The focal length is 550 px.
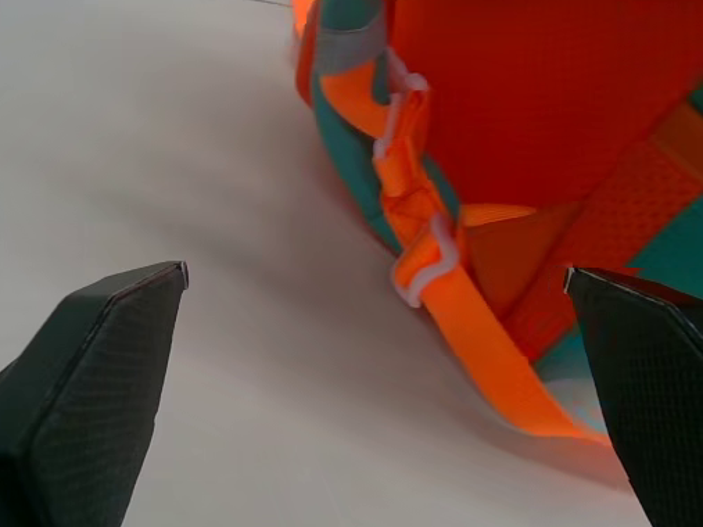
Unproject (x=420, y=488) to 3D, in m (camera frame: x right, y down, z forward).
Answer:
(0.023, 0.074, 0.182)

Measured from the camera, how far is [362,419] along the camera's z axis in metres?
0.194

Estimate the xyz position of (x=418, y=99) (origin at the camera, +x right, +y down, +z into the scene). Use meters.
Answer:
(0.024, -0.060, 0.197)

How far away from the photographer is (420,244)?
7.95 inches

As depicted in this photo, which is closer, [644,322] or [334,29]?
[644,322]

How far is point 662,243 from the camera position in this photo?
0.478 ft

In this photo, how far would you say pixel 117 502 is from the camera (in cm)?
7.4

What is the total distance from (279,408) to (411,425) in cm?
4.8

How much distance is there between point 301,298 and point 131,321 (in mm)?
142

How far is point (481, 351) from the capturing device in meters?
0.185

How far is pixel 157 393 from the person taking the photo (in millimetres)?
91

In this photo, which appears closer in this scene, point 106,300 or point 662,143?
point 106,300

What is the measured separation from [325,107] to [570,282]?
12.5 centimetres

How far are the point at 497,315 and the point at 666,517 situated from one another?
128 mm

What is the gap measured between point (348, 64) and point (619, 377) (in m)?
0.139

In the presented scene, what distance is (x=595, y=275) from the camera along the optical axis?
9.6 centimetres

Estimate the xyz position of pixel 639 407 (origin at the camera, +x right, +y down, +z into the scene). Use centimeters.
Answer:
(4.1, 2.0, 7.9)

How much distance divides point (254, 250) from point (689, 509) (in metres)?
0.181

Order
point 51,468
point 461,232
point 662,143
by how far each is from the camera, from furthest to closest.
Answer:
point 461,232
point 662,143
point 51,468

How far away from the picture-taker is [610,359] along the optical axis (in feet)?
0.290

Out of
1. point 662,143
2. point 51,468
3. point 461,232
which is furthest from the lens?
point 461,232

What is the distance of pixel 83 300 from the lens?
0.243 ft

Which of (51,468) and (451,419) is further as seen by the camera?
(451,419)
